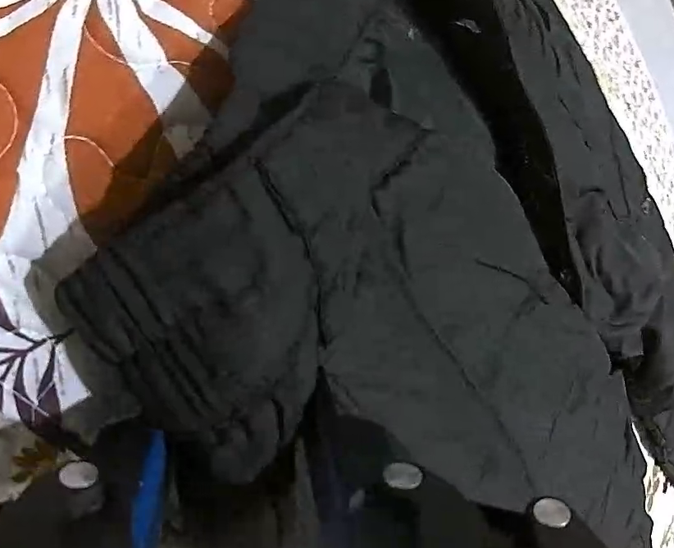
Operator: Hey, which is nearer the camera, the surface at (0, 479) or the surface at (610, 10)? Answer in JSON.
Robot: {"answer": "surface at (0, 479)"}
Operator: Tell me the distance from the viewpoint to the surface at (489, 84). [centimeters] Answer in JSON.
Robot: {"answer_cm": 17.9}
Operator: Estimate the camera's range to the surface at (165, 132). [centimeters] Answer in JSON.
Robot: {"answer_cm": 10.5}
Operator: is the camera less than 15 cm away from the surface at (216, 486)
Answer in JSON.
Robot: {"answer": true}
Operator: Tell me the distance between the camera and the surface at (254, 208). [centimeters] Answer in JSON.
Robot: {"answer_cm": 9.8}
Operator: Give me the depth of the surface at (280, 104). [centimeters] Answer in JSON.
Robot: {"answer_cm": 11.2}
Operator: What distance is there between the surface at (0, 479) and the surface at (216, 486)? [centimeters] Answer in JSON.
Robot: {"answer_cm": 4.6}
